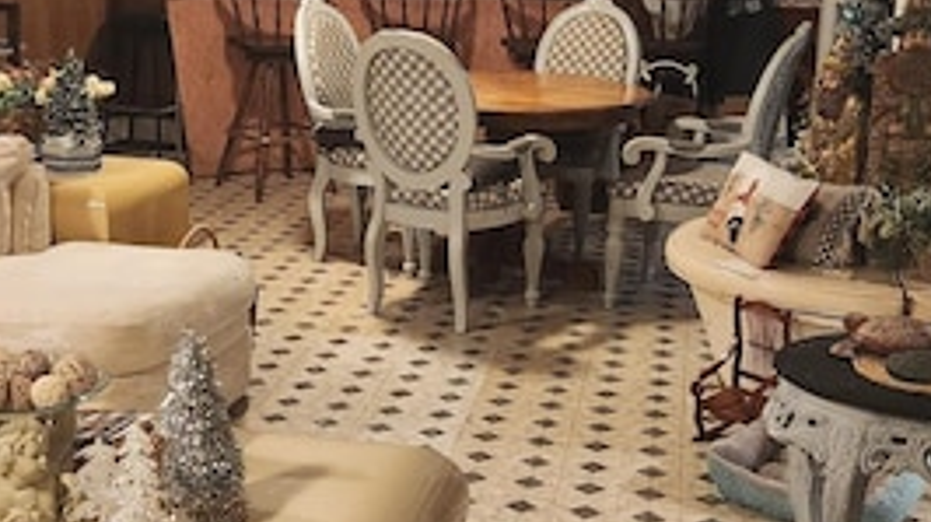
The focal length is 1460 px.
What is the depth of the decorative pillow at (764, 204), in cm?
357.8
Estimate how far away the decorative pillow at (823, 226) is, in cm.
355.7
